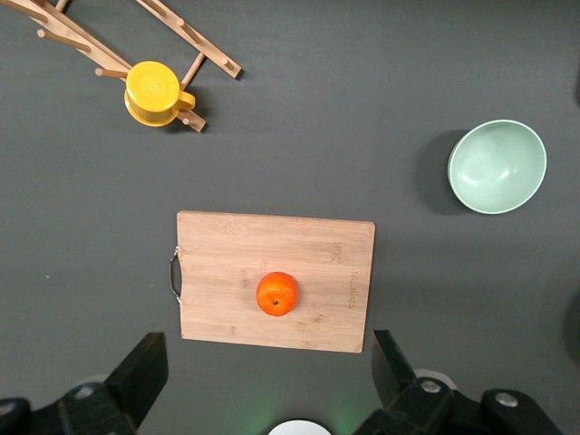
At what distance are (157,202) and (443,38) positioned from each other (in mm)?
520

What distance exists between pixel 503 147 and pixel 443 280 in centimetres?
23.2

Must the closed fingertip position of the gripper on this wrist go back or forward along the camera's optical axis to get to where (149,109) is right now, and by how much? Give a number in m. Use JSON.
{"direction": "forward", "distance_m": 0.295}

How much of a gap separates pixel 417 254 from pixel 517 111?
265 millimetres

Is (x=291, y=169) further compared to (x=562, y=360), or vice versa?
(x=562, y=360)

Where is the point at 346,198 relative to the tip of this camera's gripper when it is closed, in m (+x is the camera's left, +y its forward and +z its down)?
(-0.099, 0.412, -0.100)

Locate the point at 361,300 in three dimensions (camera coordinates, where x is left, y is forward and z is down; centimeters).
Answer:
(-11.7, 60.2, 13.5)

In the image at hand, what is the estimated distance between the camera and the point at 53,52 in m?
0.554

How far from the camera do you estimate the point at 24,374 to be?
0.693 m

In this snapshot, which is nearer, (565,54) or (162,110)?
(162,110)

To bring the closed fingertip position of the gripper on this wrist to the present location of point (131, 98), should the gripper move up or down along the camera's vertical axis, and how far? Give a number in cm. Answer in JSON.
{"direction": "up", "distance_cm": 22.1}

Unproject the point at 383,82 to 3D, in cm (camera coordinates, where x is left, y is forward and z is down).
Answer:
(-13.9, 53.4, -21.1)

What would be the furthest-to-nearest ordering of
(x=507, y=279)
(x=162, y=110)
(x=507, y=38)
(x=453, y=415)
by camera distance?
(x=507, y=279) → (x=507, y=38) → (x=162, y=110) → (x=453, y=415)

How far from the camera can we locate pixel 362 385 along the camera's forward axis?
0.650 m

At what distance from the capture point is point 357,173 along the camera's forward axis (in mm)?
566

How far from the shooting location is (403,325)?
2.030 feet

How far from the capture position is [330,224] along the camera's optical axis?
57.5 centimetres

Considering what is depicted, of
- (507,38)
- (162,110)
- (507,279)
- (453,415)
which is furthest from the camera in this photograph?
(507,279)

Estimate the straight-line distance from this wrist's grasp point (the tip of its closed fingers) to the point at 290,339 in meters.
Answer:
0.487

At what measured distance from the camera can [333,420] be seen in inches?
26.40

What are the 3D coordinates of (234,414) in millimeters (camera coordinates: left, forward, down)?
(114, 682, 378)

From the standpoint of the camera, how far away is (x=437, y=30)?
51.4 cm

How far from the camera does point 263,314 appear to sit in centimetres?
61.9

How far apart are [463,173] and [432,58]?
18.0cm

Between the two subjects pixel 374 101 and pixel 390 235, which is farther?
pixel 390 235

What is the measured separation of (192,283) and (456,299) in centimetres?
45.8

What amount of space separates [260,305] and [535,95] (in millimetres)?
529
